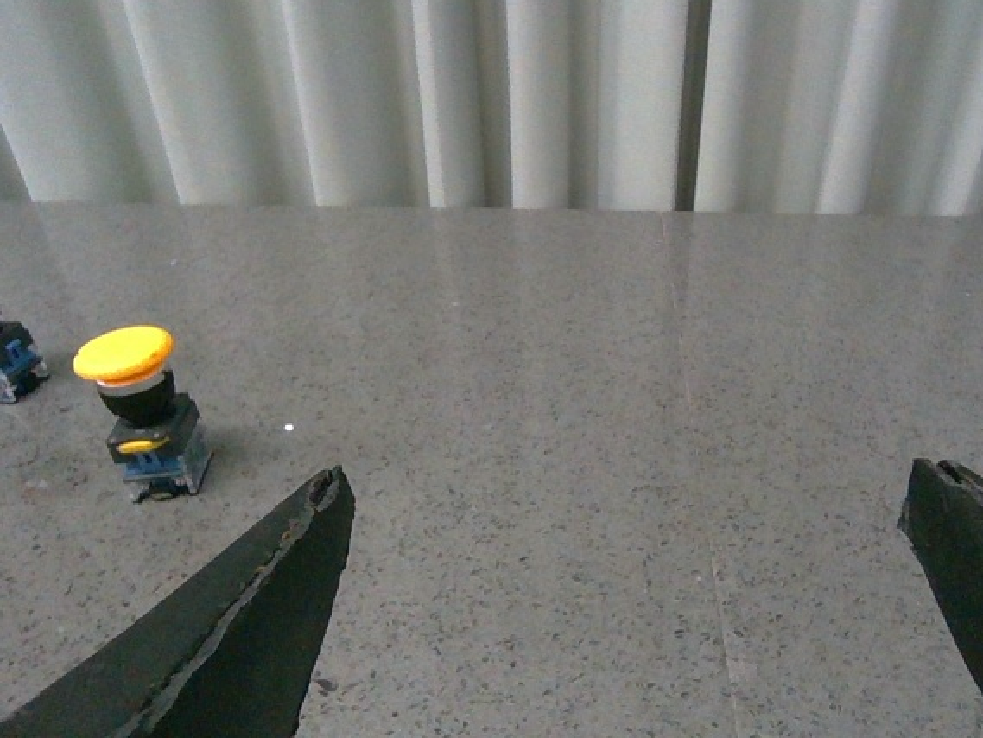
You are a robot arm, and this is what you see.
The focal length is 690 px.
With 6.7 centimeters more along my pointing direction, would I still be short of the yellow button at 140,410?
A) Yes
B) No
A
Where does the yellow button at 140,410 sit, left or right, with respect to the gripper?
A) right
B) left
B
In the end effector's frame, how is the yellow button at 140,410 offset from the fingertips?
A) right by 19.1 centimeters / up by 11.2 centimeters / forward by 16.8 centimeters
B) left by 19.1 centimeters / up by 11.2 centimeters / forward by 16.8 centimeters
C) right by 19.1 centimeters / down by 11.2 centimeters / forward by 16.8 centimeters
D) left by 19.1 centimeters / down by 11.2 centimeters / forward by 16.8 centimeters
D
